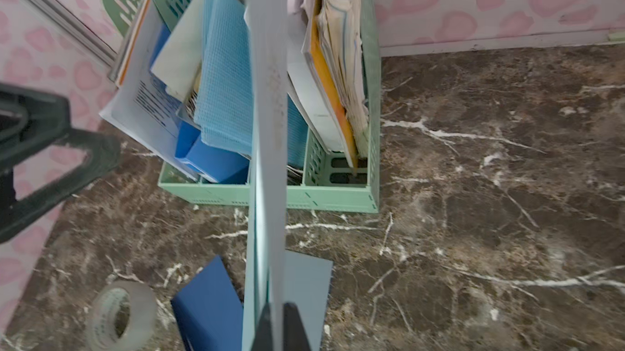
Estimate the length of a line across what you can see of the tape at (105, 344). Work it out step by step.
Physical span ≈ 11.0 cm
Edges: (88, 314), (154, 323)
Span in pixels = √((154 − 88)² + (323 − 314)²) = 67 px
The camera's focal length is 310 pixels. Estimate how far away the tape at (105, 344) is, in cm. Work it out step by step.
Depth = focal length × physical span ÷ span in pixels = 310 × 11.0 ÷ 67 = 50.9 cm
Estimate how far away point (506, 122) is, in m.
0.41
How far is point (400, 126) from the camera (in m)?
0.46
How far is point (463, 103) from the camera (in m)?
0.44
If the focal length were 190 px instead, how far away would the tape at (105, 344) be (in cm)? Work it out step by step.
Depth = focal length × physical span ÷ span in pixels = 190 × 11.0 ÷ 67 = 31.2 cm
